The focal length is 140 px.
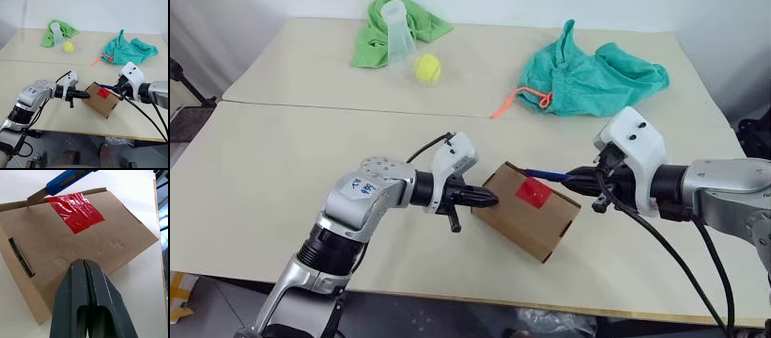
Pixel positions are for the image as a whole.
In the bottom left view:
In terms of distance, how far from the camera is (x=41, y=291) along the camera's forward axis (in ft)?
0.278

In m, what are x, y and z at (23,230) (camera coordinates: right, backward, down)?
(-0.047, -0.104, -0.018)

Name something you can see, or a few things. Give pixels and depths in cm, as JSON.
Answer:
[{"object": "red tape", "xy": [76, 212], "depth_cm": 13.8}]

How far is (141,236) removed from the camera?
153mm

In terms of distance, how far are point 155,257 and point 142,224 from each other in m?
0.067

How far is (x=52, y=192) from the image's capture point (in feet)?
0.366

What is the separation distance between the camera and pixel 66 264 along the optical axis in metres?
0.102

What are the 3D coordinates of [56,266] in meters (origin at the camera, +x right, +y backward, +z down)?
(-0.020, -0.098, 0.009)

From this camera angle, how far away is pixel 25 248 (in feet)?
0.316

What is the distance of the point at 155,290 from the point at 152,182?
0.318 meters

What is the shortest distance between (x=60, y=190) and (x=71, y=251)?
0.051 m

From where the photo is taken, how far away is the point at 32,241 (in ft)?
0.334

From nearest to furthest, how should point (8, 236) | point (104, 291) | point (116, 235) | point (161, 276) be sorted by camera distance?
1. point (104, 291)
2. point (8, 236)
3. point (116, 235)
4. point (161, 276)

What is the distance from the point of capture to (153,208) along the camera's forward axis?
0.297m

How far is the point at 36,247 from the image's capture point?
10.0 cm

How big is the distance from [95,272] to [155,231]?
220 mm

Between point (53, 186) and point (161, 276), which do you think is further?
point (161, 276)

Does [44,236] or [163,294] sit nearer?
[44,236]
